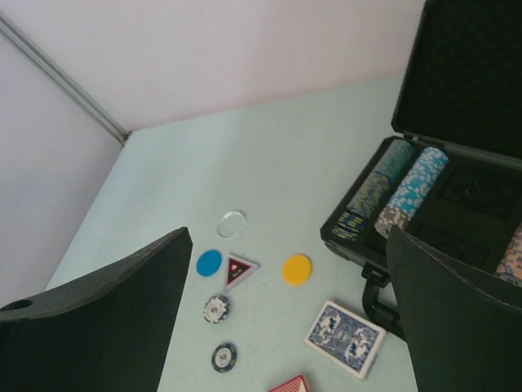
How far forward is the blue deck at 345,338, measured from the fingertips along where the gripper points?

~2.4 inches.

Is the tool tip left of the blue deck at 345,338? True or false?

True.

